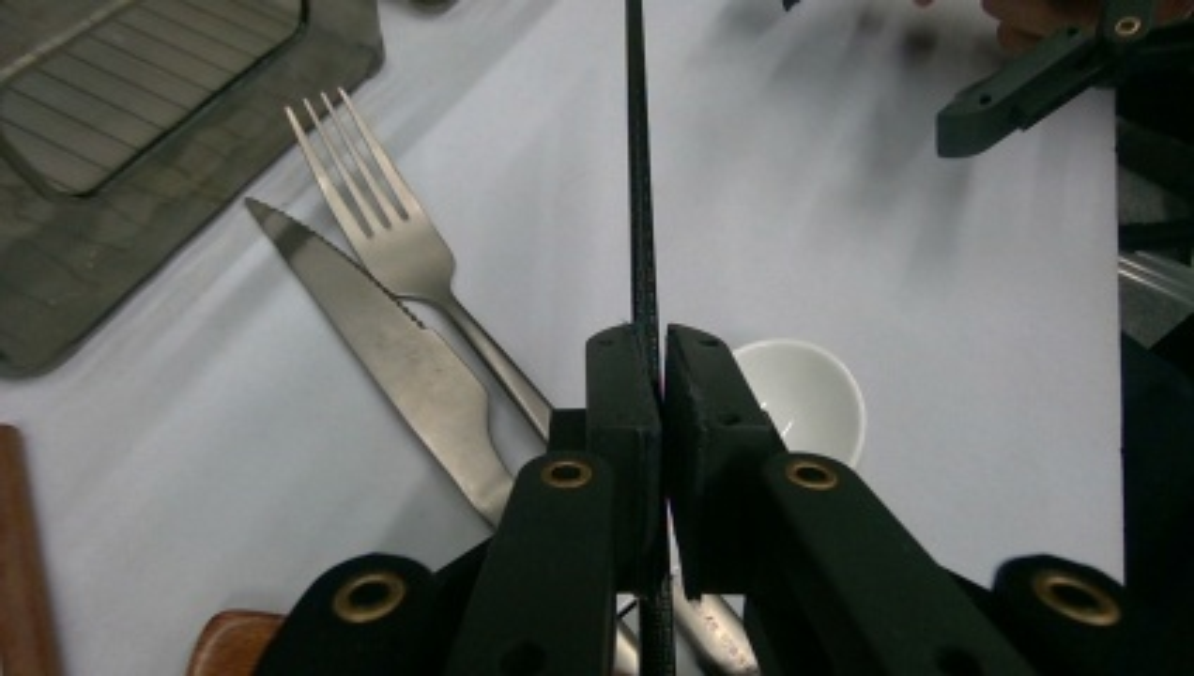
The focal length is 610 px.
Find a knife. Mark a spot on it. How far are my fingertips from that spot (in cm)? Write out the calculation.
Where the fingertips would meet: at (649, 378), depth ≈ 11.4 cm
Knife: at (423, 378), depth ≈ 15.8 cm
Forward = object depth - fingertip depth = 15.8 - 11.4 = 4.4 cm
Right of the fingertips ≈ -5.4 cm
Down from the fingertips ≈ 0.3 cm
Distance = √(forward² + right² + down²) = √(4.4² + (-5.4)² + 0.3²) = 7.0 cm
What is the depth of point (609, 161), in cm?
21.0
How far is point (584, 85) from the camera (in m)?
0.23
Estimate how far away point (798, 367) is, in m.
0.16
